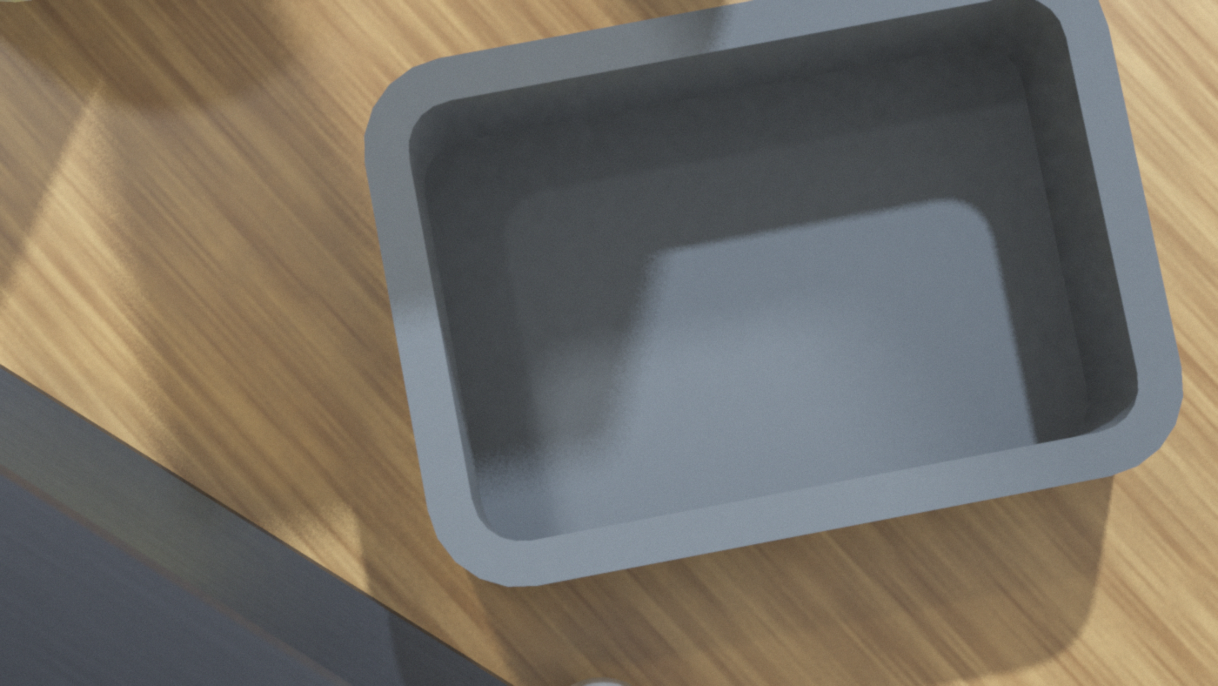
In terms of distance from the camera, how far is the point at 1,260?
0.385 meters

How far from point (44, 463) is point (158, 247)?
0.139 ft

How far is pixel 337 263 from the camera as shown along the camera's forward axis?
38.5 centimetres

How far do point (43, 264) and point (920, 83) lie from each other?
156mm

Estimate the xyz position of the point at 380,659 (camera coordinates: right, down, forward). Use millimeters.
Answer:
(-38, 53, 371)

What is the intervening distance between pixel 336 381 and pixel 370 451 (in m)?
0.013

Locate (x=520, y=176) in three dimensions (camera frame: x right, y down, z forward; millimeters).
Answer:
(-15, -29, 384)

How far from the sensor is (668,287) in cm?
38.3

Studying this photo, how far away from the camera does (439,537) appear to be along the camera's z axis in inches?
13.52

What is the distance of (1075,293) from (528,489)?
0.099 m

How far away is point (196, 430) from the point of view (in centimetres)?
38.2

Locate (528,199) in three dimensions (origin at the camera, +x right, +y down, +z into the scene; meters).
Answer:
(-0.014, -0.025, 0.384)

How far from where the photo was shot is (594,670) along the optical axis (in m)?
0.379

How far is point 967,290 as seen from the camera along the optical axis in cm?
38.3

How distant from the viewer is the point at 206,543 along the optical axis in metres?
0.372

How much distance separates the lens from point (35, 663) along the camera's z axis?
0.234 metres

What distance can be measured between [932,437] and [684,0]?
0.288ft

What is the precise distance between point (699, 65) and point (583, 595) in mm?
93
